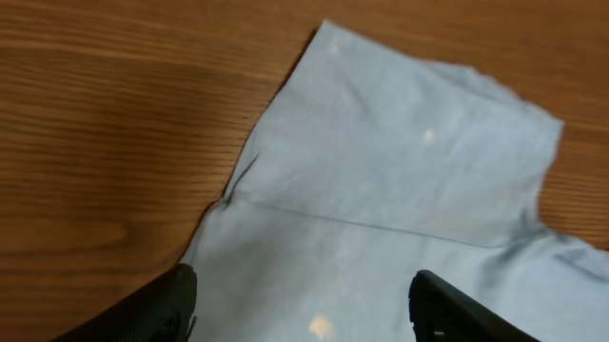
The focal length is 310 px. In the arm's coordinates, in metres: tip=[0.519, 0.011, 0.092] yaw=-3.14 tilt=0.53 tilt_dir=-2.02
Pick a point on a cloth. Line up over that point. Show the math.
Cloth: at (396, 158)
Where the gripper would land: (265, 230)
Offset right in the image ≈ 0.086 m
Offset up in the image ≈ 0.046 m
Image right, in the arm's axes = (cos(yaw), sin(yaw)) = (cos(-3.14), sin(-3.14)) = (-1.000, -0.002)
Image up, in the arm's axes = (-sin(yaw), cos(yaw)) = (0.002, -1.000)
Move = offset right · image right + offset up · image up = 0.086 · (-1.000, -0.002) + 0.046 · (0.002, -1.000) = (-0.086, -0.046) m
Target = tip + move = (0.519, 0.011) + (-0.086, -0.046) = (0.433, -0.035) m
Length of the move = √((-0.086)² + (-0.046)²) = 0.098 m
Lined up to begin with (within 0.02 m)? 0.098 ≥ 0.02, so no
